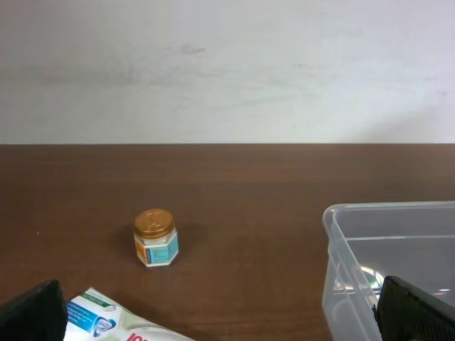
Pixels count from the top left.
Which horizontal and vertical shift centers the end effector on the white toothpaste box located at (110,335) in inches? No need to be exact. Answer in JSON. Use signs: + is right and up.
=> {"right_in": -3, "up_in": -5}
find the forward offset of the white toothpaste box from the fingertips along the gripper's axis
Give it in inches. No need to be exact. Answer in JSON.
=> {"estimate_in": 4}
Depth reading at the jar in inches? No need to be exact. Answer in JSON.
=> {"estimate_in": 13}
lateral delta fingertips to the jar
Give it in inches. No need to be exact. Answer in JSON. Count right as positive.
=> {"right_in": -3}
